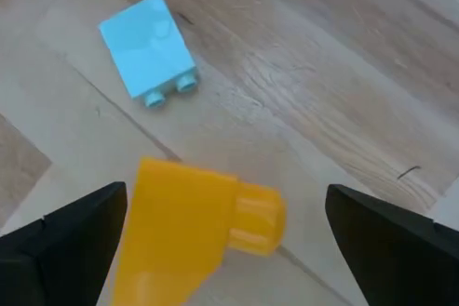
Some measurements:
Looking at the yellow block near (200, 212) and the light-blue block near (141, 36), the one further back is the light-blue block.
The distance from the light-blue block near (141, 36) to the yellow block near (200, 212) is 3 in.
